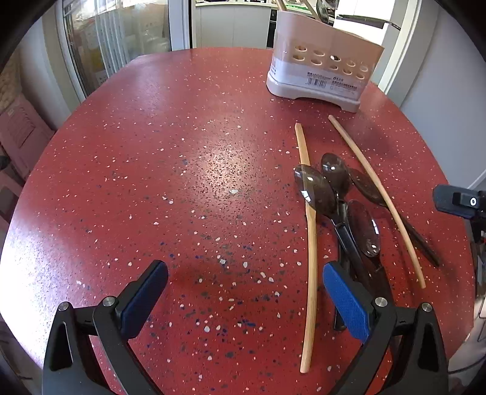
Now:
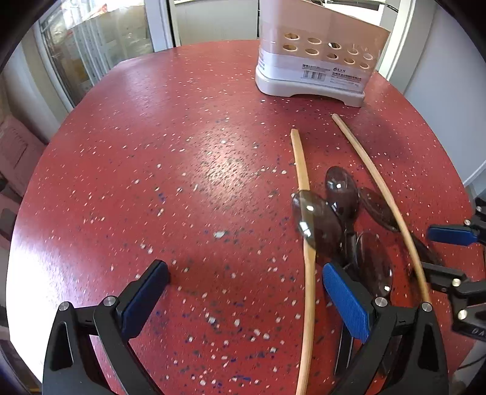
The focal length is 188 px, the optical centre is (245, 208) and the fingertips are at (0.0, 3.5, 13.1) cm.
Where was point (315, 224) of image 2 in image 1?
[314, 192]
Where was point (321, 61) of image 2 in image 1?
[324, 70]
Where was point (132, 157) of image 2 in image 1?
[140, 149]
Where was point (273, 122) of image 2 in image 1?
[280, 116]
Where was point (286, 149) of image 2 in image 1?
[290, 137]
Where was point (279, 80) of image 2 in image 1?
[287, 84]
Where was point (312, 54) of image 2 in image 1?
[316, 64]
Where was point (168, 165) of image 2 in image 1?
[178, 155]
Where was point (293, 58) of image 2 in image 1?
[301, 66]
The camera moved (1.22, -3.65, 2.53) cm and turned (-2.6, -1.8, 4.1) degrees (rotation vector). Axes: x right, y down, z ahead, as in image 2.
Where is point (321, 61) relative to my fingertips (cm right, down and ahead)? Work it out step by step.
Match in image 1: (324, 70)
Lens distortion: too large to triangulate
Depth: about 14.9 cm
Right of the camera: about 8.6 cm
Down from the camera: about -16.4 cm
From the fingertips = (right, down, depth) - fingertips = (8.6, -16.4, 14.9) - (0.0, 3.5, 13.1) = (8.6, -19.9, 1.8) cm
Between the fingers? no
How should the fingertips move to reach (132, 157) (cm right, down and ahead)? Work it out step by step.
Match in image 1: (140, 149)
Lens distortion: too large to triangulate
Depth: about 15.6 cm
Right of the camera: about -11.1 cm
Down from the camera: about -5.0 cm
From the fingertips = (right, down, depth) - fingertips = (-11.1, -5.0, 15.6) - (0.0, 3.5, 13.1) = (-11.1, -8.5, 2.5) cm
Between the fingers? no
